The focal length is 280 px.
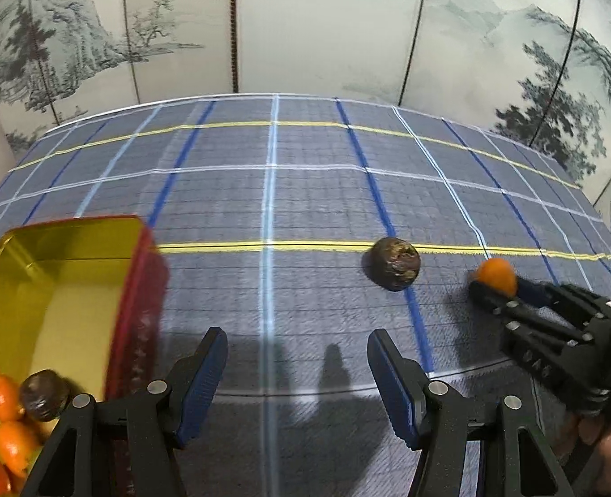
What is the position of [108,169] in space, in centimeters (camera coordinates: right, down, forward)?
(-24.2, -10.1, 26.6)

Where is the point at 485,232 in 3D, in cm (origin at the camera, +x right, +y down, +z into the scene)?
(19.0, -1.9, 24.6)

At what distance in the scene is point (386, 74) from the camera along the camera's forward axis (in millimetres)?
666

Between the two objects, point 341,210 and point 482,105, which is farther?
point 482,105

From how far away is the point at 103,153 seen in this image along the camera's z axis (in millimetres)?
291

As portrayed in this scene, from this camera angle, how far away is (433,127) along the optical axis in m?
0.405

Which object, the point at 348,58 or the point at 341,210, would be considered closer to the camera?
the point at 341,210

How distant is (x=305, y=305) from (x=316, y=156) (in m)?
0.182

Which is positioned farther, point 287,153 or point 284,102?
point 284,102

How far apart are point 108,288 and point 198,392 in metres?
0.151

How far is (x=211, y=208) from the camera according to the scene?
0.756 feet

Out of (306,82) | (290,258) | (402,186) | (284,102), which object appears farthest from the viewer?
(306,82)

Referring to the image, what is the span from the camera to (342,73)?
671 mm

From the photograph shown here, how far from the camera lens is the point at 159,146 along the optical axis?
298mm

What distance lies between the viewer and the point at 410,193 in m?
0.269

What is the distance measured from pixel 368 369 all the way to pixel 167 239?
7.09 inches

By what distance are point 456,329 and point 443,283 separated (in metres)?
0.041

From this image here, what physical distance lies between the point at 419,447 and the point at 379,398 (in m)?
0.091

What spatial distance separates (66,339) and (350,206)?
263 mm

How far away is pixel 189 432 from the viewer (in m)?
0.061

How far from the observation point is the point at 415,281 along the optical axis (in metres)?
0.198

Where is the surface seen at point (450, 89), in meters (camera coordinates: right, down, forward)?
(0.440, -0.484, 0.648)

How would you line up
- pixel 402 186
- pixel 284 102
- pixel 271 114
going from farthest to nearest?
pixel 284 102
pixel 271 114
pixel 402 186
